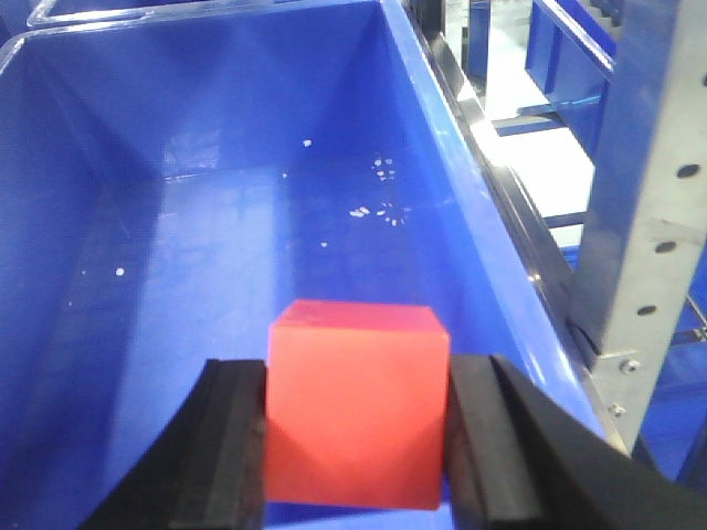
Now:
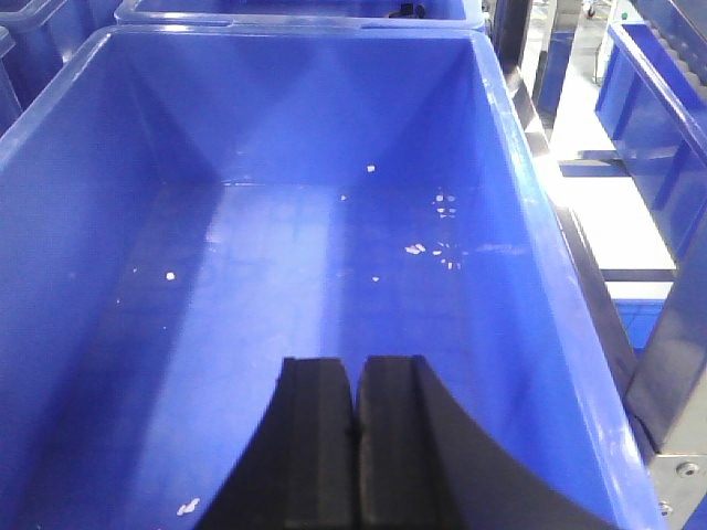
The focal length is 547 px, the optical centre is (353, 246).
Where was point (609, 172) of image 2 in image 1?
[546, 126]
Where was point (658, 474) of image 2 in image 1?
[605, 375]
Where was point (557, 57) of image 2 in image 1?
[479, 20]
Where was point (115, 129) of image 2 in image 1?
[42, 134]
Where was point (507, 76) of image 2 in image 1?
[431, 41]
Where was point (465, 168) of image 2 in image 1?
[394, 125]
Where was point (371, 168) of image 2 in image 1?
[308, 142]
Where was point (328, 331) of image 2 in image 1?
[283, 300]
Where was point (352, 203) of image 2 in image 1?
[294, 179]
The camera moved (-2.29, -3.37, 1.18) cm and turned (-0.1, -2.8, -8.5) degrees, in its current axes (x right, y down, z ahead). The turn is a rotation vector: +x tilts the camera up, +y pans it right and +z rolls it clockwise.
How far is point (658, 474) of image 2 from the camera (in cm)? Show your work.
In image 1: (605, 375)
Lens distortion: small
With the camera's turn undone = (605, 375) rotated by (0.1, 2.8, 8.5) degrees = (615, 416)
Shift in y = 416 - 474 = -58 px
Pixels from centre = 416 - 246 = 170 px
Depth = (focal length · move down - pixels from centre · move ahead) / shift = (547 · (-3.37) - 170 · 1.18) / (-58) = (-1843.39 - 200.6) / (-58) = -2043.99 / (-58) = 35.2 cm
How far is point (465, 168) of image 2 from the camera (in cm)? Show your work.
In image 1: (394, 125)
Lens distortion: small
With the camera's turn undone = (394, 125) rotated by (0.1, 2.8, 8.5) degrees = (439, 133)
Shift in y = 133 - 168 = -35 px
Pixels from centre = 133 - 246 = -113 px
Depth = (focal length · move down - pixels from centre · move ahead) / shift = (547 · (-3.37) - (-113) · 1.18) / (-35) = (-1843.39 - (-133.34)) / (-35) = -1710.05 / (-35) = 48.9 cm
